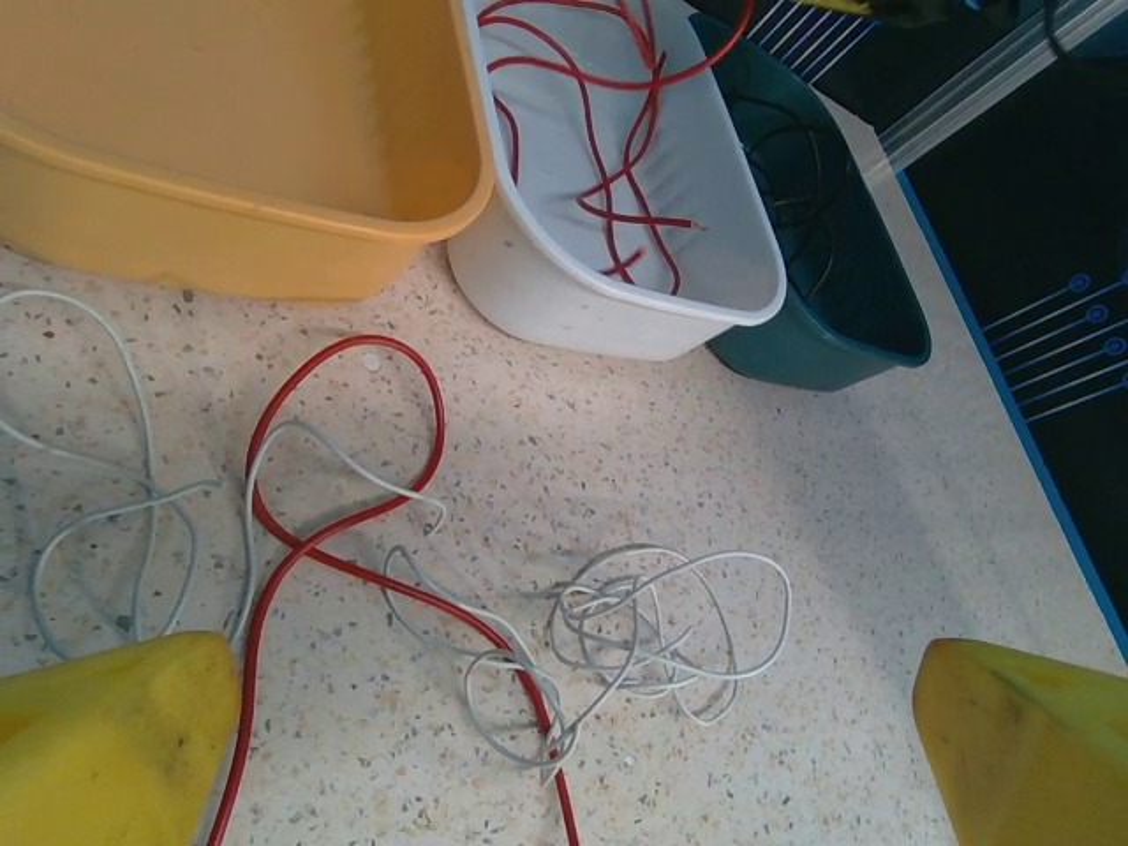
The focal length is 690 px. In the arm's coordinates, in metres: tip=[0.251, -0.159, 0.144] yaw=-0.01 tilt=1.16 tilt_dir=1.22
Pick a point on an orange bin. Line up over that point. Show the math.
Orange bin: at (256, 148)
Going straight down, the gripper lands at: (277, 760)
Error right in the picture ≈ -0.059 m
Error up in the picture ≈ 0.205 m
Picture right, in the arm's axes = (cos(yaw), sin(yaw)) = (cos(-0.01), sin(-0.01)) = (1.000, -0.010)
Picture up, in the arm's axes = (-sin(yaw), cos(yaw)) = (0.010, 1.000)
Move = error right × picture right + error up × picture up = -0.059 × (1.000, -0.010) + 0.205 × (0.010, 1.000) = (-0.057, 0.206) m
New position = tip + move = (0.251, -0.159) + (-0.057, 0.206) = (0.194, 0.047) m
Distance to move = √((-0.057)² + 0.206²) = 0.214 m
Lined up already (within 0.02 m)? 0.214 ≥ 0.02, so no
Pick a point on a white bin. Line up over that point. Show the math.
White bin: at (526, 263)
Going straight down, the gripper lands at: (277, 760)
Error right in the picture ≈ 0.036 m
Error up in the picture ≈ 0.165 m
Picture right, in the arm's axes = (cos(yaw), sin(yaw)) = (cos(-0.01), sin(-0.01)) = (1.000, -0.010)
Picture up, in the arm's axes = (-sin(yaw), cos(yaw)) = (0.010, 1.000)
Move = error right × picture right + error up × picture up = 0.036 × (1.000, -0.010) + 0.165 × (0.010, 1.000) = (0.038, 0.165) m
New position = tip + move = (0.251, -0.159) + (0.038, 0.165) = (0.289, 0.006) m
Distance to move = √(0.038² + 0.165²) = 0.169 m
Lined up already (within 0.02 m)? 0.169 ≥ 0.02, so no
